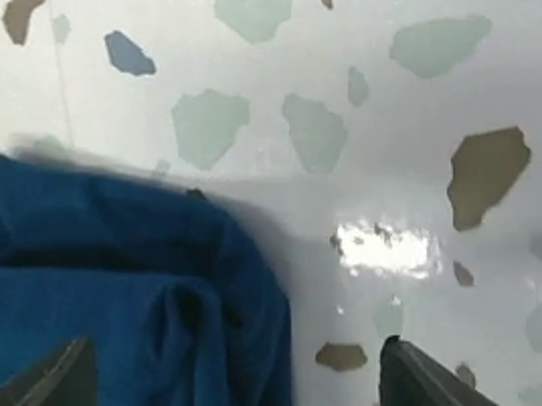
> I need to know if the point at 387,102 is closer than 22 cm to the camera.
yes
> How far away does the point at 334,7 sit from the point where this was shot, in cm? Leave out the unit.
17.3
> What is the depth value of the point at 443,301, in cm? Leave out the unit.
18.2
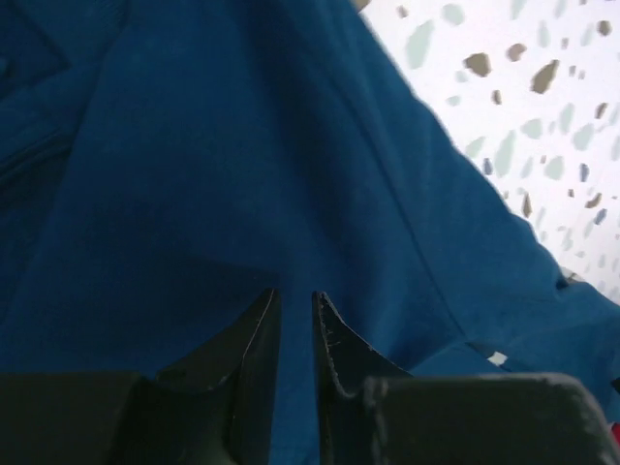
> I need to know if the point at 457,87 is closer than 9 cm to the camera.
no
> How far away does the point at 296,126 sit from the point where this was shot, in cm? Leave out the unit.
14.4
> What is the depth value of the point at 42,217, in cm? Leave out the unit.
11.4
